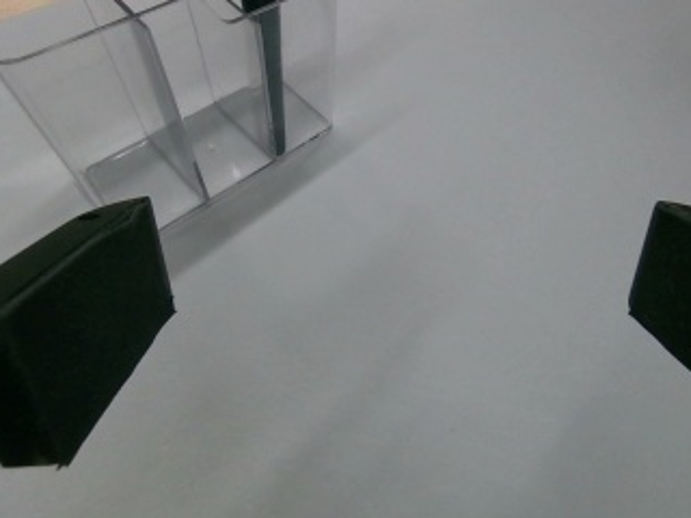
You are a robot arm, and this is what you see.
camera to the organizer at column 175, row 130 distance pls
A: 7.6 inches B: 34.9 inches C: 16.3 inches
A
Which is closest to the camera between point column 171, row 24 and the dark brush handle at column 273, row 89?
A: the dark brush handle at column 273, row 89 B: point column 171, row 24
B
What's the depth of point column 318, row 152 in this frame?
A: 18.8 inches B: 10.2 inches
B
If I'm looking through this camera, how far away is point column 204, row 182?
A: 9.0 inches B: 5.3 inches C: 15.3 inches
A
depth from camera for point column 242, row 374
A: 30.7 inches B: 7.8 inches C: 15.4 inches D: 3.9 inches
B
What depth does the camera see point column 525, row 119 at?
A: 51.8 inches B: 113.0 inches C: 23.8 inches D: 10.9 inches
D
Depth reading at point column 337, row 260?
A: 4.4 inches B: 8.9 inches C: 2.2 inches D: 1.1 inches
B
